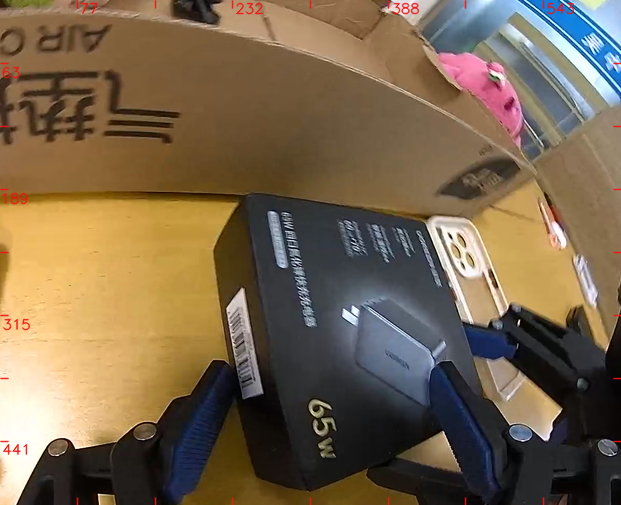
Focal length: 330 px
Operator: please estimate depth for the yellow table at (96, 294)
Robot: 11.0 centimeters
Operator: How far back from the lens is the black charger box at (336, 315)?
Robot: 10.9 centimeters
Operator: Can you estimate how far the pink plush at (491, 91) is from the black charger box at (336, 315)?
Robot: 51.0 centimeters
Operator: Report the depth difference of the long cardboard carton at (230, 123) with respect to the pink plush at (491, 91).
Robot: -30.6 centimeters
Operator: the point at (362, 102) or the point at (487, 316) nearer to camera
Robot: the point at (362, 102)
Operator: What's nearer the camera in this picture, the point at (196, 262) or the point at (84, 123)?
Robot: the point at (84, 123)
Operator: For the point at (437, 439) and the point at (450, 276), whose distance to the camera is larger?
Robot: the point at (450, 276)
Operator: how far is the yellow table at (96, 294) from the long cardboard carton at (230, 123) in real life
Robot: 8.5 centimeters
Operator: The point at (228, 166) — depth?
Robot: 14.1 centimeters
